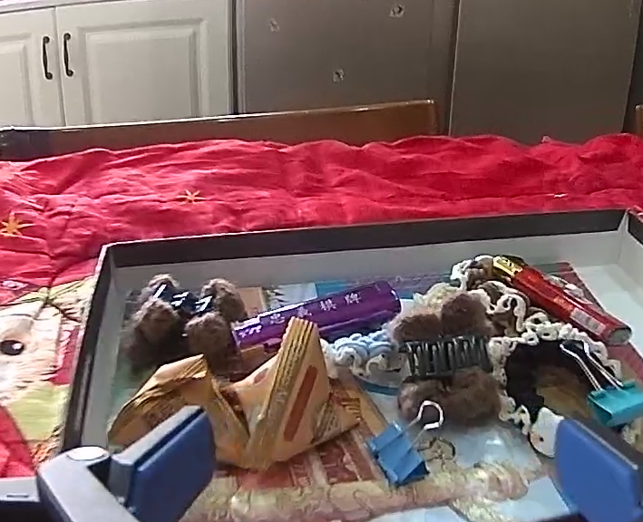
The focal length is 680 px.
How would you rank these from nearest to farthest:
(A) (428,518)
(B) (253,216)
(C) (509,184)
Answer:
(A) (428,518)
(B) (253,216)
(C) (509,184)

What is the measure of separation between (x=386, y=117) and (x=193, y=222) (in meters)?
0.285

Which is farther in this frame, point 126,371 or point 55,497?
point 126,371

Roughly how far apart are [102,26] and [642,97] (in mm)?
1370

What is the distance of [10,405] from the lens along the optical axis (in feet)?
0.973

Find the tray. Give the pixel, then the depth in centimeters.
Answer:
(364, 236), 37.8 centimeters

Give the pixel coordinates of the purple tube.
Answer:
(318, 315)

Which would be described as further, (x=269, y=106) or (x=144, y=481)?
(x=269, y=106)

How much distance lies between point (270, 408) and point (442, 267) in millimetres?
172

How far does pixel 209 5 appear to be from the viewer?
5.227ft

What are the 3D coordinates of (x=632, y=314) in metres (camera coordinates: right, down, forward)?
(0.176, 0.031, 0.355)

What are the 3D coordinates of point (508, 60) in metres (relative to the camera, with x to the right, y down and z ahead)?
(0.403, -0.443, 1.394)

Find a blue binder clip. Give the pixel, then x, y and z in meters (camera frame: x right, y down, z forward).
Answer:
(400, 451), at (0.031, 0.077, 0.263)

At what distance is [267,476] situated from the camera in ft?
0.850

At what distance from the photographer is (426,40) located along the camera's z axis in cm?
135.5

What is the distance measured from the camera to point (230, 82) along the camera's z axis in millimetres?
1693

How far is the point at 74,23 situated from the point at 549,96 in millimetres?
1178

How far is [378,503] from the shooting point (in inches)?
9.70

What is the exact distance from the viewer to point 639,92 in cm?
151.7

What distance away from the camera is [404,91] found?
4.603 ft
